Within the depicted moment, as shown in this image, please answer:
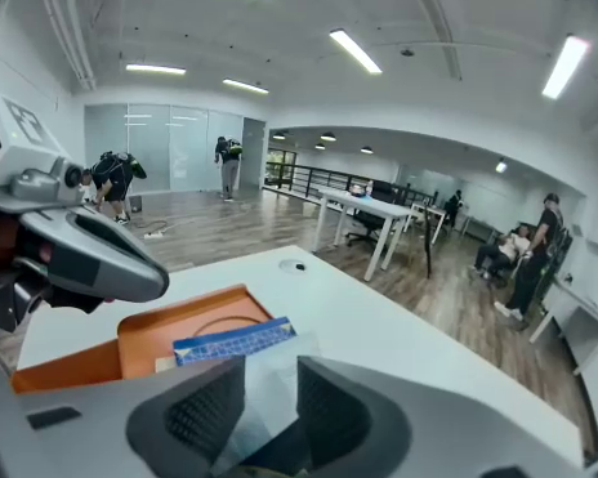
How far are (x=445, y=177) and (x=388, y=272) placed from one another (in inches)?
155.98

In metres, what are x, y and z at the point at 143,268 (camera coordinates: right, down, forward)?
(-0.099, 0.017, 0.101)

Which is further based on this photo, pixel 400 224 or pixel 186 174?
pixel 186 174

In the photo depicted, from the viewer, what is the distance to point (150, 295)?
10.2 cm

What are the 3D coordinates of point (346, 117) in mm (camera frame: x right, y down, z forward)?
(1186, -2929, 4412)

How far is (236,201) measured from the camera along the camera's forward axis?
4.289m

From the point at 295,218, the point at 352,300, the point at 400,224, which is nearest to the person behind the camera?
the point at 352,300

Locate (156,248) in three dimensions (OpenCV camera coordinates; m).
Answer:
(-1.572, 0.069, 1.819)

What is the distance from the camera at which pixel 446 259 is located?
3206mm

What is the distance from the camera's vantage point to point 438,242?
4184 millimetres

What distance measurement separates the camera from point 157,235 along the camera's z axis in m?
2.112

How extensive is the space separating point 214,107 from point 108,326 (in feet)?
20.312

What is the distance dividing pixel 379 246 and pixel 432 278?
1179 millimetres

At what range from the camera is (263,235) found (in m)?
2.679

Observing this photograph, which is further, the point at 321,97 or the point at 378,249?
the point at 321,97

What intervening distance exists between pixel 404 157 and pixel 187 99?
19.065 ft

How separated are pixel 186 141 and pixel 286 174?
3053 millimetres

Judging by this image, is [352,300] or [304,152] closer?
[352,300]

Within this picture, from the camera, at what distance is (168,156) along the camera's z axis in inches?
166.86

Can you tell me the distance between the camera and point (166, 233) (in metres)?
2.211

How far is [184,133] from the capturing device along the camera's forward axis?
436.6 cm

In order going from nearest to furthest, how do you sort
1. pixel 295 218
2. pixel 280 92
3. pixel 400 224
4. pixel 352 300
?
pixel 352 300 → pixel 400 224 → pixel 295 218 → pixel 280 92

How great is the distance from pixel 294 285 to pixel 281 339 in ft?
0.736
